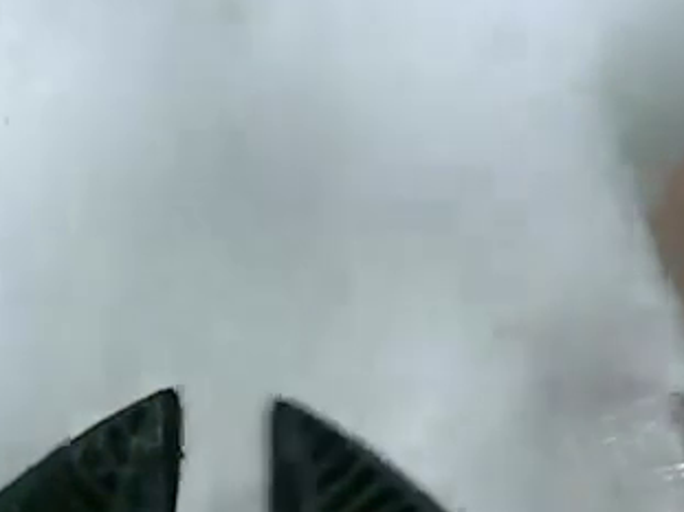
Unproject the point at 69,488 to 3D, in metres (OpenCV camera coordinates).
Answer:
(-0.031, 0.027, 0.111)

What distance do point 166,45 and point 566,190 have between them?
3.59 inches

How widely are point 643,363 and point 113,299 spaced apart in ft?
0.341

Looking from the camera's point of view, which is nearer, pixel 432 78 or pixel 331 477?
pixel 331 477

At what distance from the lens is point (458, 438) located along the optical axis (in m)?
0.187

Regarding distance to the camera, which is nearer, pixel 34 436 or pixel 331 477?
pixel 331 477

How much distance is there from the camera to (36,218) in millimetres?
204

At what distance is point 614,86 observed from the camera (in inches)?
8.46

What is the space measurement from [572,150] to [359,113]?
0.045 metres

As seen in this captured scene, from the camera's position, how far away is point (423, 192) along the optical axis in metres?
0.206

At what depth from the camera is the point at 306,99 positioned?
214 millimetres

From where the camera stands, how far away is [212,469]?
0.186 metres

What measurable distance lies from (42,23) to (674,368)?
0.151 m

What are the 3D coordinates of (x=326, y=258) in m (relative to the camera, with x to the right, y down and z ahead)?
(-0.003, 0.000, 0.201)

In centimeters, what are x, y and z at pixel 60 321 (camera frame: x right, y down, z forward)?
(-5.7, 1.3, 19.6)

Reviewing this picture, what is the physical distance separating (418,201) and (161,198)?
0.175 ft

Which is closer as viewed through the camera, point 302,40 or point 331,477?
point 331,477

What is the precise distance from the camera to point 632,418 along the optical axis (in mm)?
188

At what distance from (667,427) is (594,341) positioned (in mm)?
20

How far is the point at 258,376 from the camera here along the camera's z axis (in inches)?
7.56

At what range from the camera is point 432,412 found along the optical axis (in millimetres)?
189
